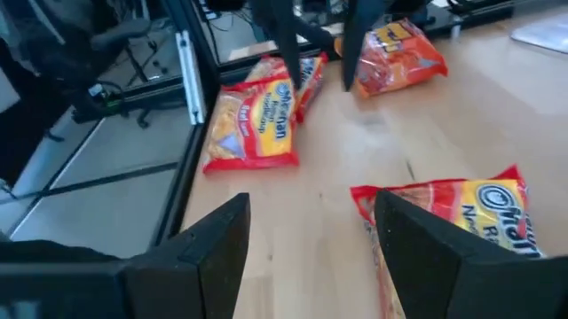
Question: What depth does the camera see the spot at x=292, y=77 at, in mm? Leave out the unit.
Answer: 203

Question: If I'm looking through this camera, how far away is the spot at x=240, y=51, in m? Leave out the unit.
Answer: 0.635

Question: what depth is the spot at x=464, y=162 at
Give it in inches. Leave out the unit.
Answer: 10.3

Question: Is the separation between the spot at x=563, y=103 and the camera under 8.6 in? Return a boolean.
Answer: false

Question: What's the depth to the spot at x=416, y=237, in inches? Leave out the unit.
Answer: 3.1

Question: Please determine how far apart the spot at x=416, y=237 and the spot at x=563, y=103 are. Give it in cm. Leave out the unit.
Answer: 33.1

